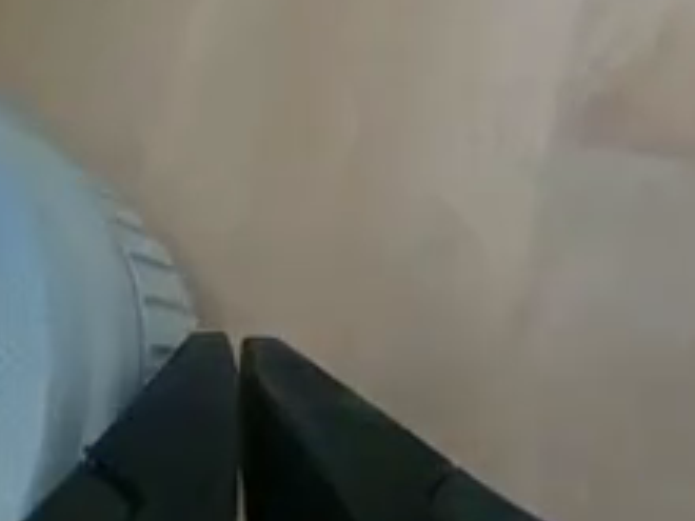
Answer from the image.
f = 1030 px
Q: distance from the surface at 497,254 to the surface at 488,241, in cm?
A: Around 0.2 centimetres
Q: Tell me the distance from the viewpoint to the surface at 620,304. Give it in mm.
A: Around 118 millimetres
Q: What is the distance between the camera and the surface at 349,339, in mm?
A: Around 125 millimetres
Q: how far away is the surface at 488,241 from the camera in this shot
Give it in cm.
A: Around 12.3 centimetres
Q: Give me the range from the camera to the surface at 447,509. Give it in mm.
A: Around 71 millimetres
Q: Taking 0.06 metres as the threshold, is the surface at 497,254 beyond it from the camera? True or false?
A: True
